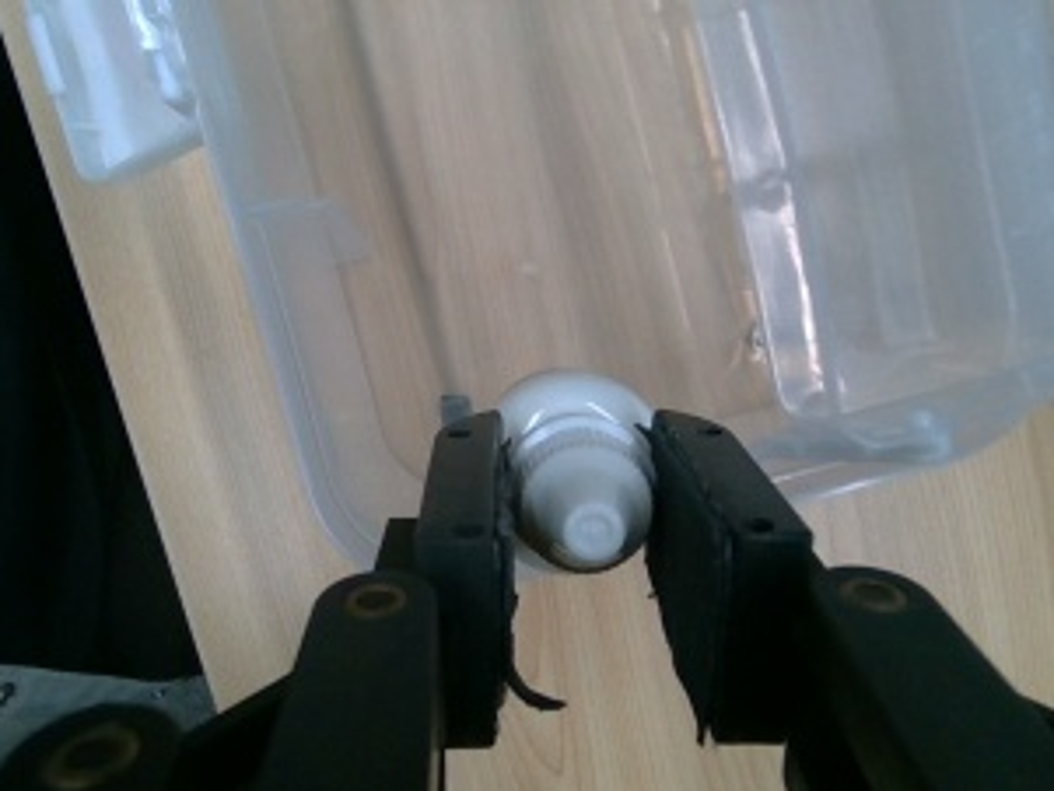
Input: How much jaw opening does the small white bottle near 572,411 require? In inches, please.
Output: Approx. 0.7 inches
